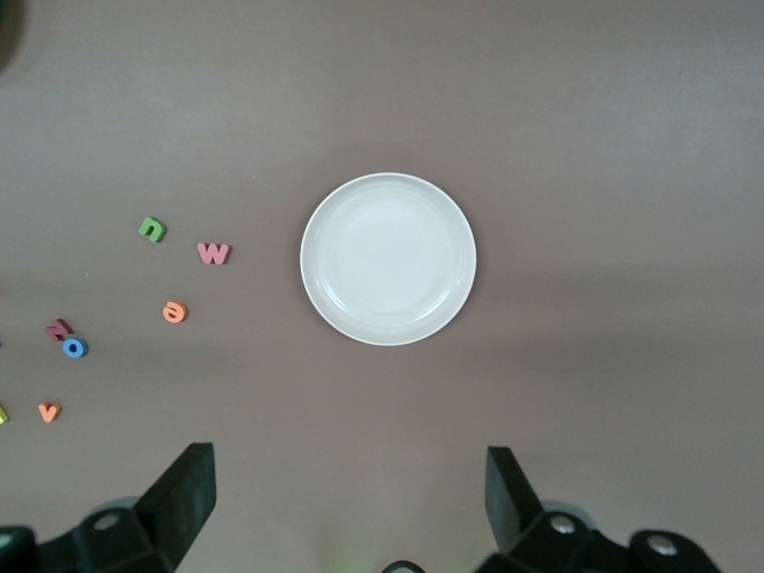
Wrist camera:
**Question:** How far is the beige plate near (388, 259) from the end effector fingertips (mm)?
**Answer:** 391 mm, roughly.

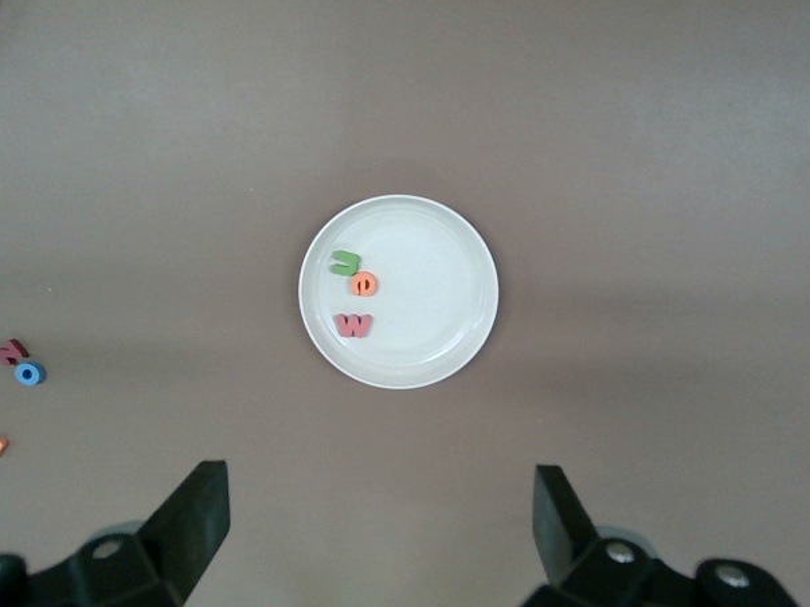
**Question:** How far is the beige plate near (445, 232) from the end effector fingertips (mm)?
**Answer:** 377 mm, roughly.

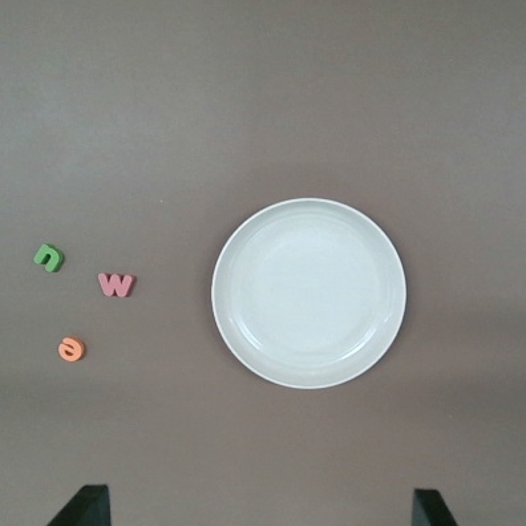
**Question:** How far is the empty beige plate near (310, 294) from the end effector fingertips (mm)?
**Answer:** 392 mm, roughly.

